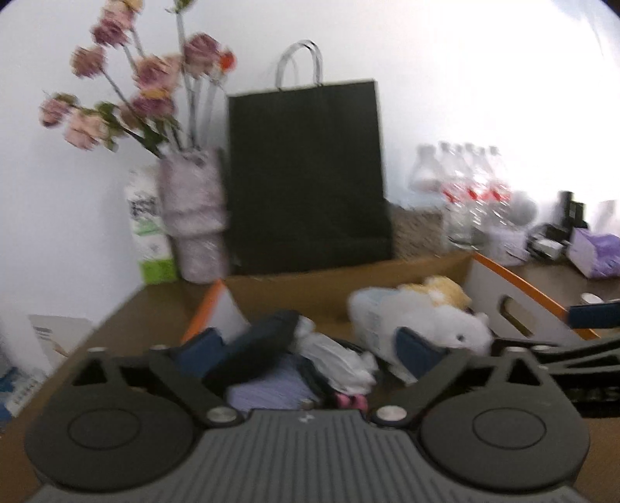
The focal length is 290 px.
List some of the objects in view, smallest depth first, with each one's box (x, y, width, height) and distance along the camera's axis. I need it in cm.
1. purple cloth: [227, 354, 89, 58]; 17.8 cm
2. crumpled white plastic bag: [295, 317, 83, 79]; 20.5 cm
3. white plush toy: [348, 288, 144, 82]; 24.6 cm
4. cardboard box: [183, 253, 414, 93]; 25.9 cm
5. yellow plush toy: [401, 276, 71, 34]; 28.7 cm
6. pink flower: [134, 56, 47, 36]; 30.1 cm
7. pink flower: [65, 109, 42, 41]; 31.8 cm
8. pink flower: [183, 33, 36, 45]; 32.1 cm
9. pink flower: [131, 94, 44, 24]; 34.9 cm
10. black paper bag: [229, 81, 163, 193]; 45.9 cm
11. clear plastic bottle: [440, 143, 33, 106]; 49.7 cm
12. clear plastic bottle: [489, 146, 24, 81]; 50.1 cm
13. clear plastic bottle: [469, 148, 25, 97]; 50.8 cm

